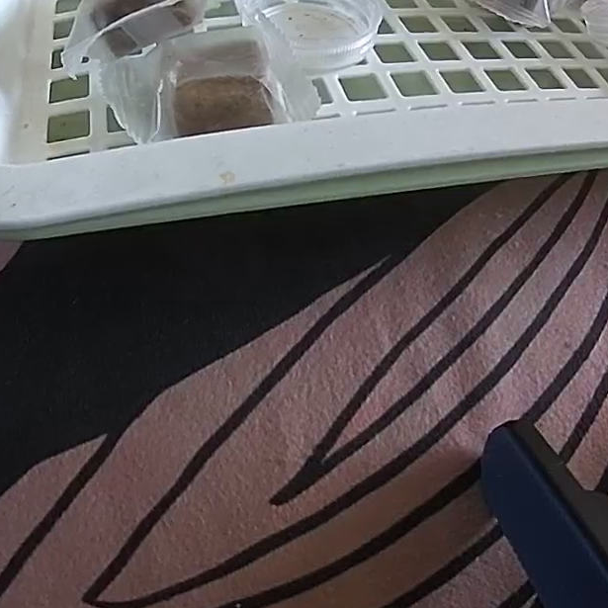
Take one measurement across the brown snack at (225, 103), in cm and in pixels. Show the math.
Physical size ≈ 2.2 cm
Edges: (173, 109), (271, 98)
Size in pixels = √((271 − 173)² + (109 − 98)²) = 99 px
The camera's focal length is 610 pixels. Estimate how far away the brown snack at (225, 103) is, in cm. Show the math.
Distance = focal length × physical size ÷ size in pixels = 610 × 2.2 ÷ 99 = 13.6 cm
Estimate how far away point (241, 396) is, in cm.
12.1
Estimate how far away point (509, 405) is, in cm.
11.8
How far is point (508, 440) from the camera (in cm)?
9.8
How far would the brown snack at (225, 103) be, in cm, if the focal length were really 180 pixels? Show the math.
Distance = focal length × physical size ÷ size in pixels = 180 × 2.2 ÷ 99 = 4.0 cm
